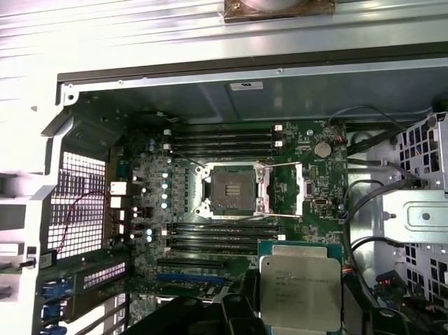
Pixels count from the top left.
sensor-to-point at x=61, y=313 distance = 0.261m
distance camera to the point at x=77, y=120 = 0.262m
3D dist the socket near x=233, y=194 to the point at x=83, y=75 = 0.204m
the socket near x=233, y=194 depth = 0.344m
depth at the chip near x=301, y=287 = 0.143m
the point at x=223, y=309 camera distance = 0.106m
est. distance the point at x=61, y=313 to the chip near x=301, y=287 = 0.240m
